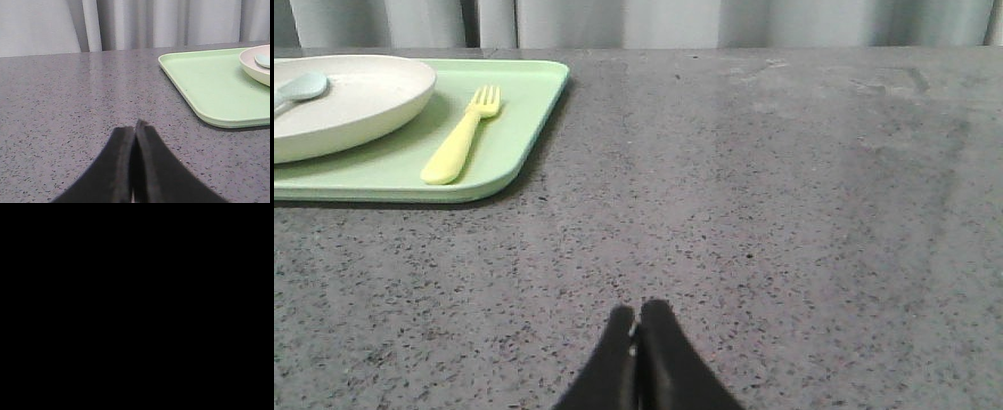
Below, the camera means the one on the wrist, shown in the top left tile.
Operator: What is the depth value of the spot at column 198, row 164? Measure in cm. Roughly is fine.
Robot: Depth: 28 cm.
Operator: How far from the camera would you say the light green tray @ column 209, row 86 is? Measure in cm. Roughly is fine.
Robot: 44 cm, roughly.
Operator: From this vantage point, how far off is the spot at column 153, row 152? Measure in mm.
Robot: Depth: 97 mm.
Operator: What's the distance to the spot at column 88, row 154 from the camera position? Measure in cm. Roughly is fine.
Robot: 30 cm or so.
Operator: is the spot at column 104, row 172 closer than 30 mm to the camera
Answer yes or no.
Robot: no
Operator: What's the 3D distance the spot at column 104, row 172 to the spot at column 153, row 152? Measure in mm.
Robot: Around 19 mm, point to point.
